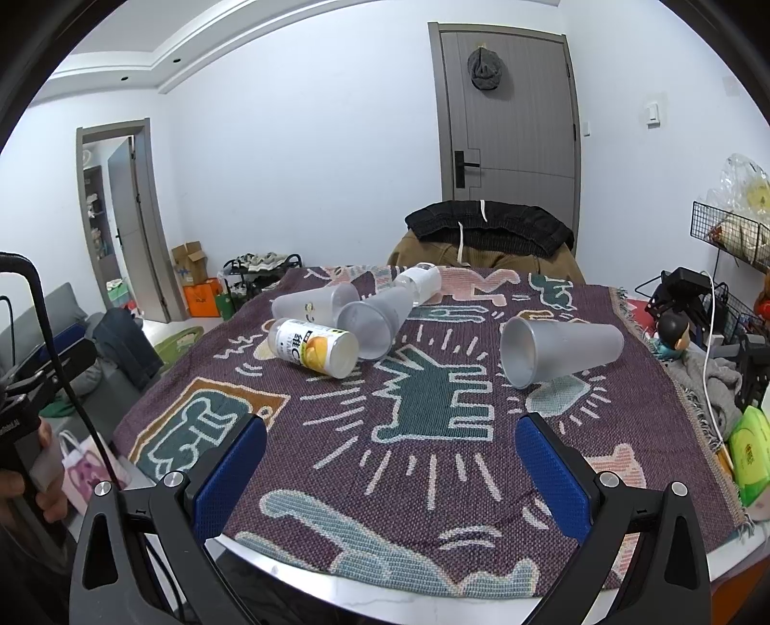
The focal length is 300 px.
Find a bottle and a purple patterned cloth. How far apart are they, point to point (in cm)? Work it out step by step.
Bottle: at (319, 348), depth ≈ 36.1 cm
Purple patterned cloth: at (391, 476), depth ≈ 25.3 cm
Difference in the image plane ≈ 14.4 cm
Depth difference = 36.1 − 25.3 = 10.8 cm
Total distance = √(difference in the image plane² + depth difference²) = √(14.4² + 10.8²) = 18.0 cm
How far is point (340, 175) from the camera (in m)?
1.741
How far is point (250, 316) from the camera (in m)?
0.536
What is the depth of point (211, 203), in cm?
201.3
